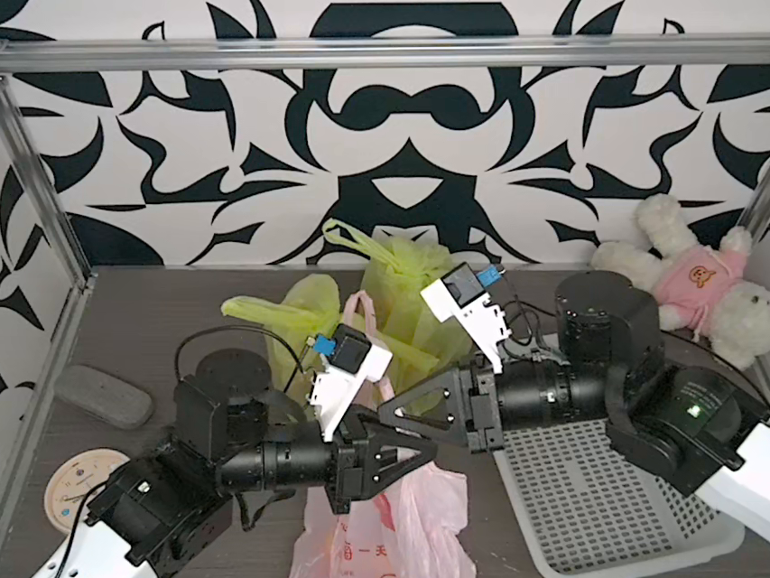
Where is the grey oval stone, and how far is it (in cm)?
(123, 405), 100.8 cm
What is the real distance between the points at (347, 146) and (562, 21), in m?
0.36
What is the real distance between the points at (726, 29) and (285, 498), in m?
0.87
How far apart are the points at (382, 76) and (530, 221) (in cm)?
38.2
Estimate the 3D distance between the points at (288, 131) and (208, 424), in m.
0.70
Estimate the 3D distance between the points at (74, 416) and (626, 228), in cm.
95.9
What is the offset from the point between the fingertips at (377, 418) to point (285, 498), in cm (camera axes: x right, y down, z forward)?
-8.2, 7.5, 3.2
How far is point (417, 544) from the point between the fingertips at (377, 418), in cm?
13.4
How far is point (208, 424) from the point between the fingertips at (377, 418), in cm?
15.2
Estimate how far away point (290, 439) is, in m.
0.56
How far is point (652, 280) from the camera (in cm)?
114.7
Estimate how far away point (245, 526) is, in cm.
58.2
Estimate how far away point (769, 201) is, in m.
1.13
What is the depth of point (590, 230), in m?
1.22
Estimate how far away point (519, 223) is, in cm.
121.0
